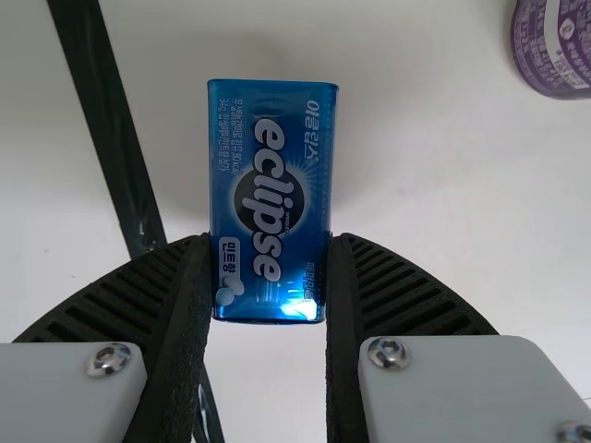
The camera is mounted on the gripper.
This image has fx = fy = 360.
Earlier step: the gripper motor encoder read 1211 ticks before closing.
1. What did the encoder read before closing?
The encoder read 1211 ticks before closing.
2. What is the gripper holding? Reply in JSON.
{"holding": "blue Eclipse mint tin"}
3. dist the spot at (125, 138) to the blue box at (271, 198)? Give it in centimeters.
8.2
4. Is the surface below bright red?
No, it's white.
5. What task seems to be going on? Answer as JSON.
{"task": "grasping a small blue tin"}
